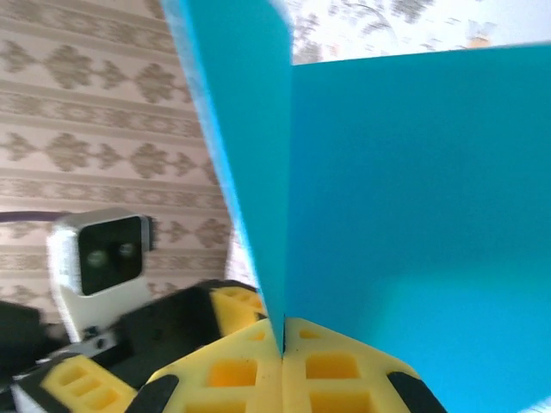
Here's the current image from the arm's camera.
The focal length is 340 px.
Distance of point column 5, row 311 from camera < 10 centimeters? Nope
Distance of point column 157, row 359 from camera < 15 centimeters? Nope
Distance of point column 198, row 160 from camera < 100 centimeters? Yep
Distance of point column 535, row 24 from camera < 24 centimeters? Yep
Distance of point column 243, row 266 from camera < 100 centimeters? Yep
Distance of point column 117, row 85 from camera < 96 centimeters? Yep
